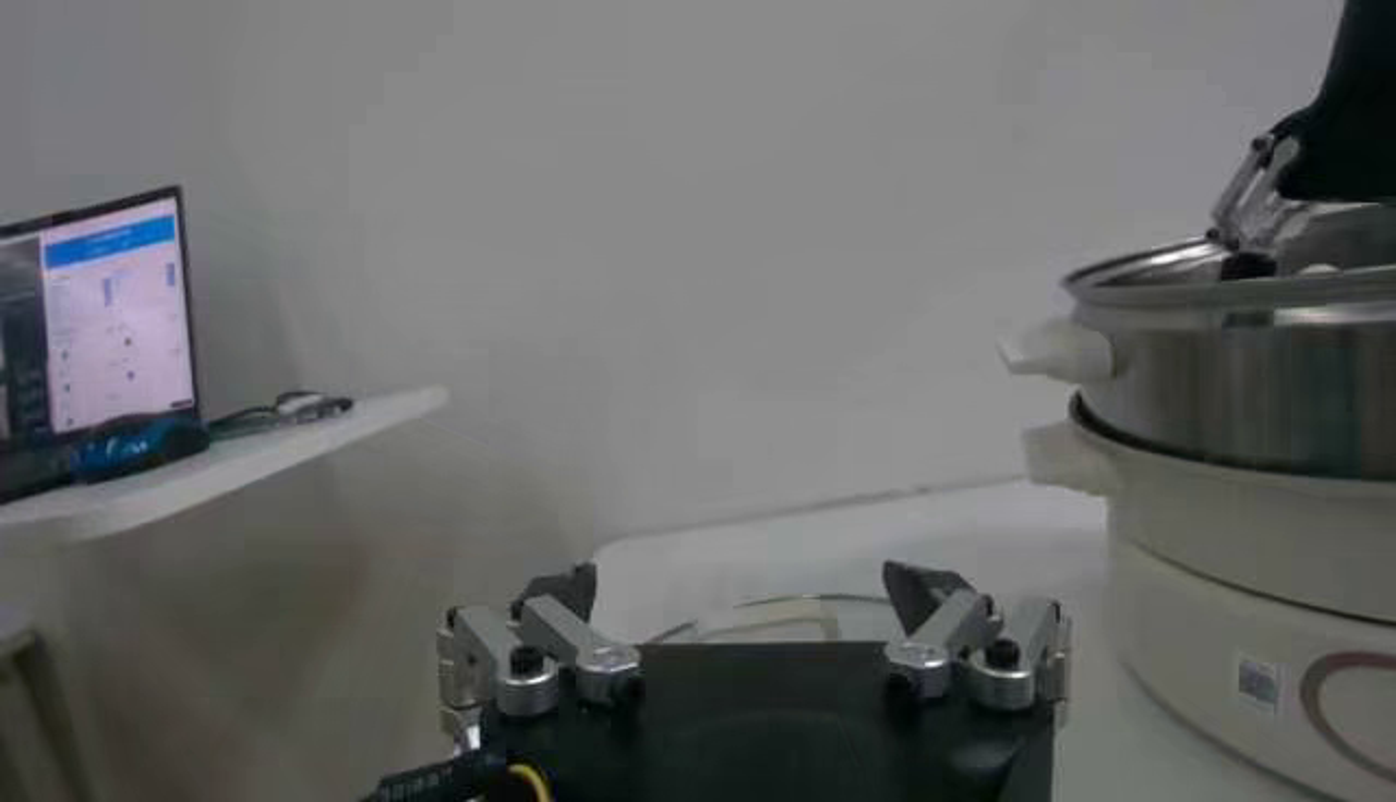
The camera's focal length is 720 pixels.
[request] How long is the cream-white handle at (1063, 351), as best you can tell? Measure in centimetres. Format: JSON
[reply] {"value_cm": 5.2}
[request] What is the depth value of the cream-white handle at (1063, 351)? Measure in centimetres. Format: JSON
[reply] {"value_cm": 34.5}
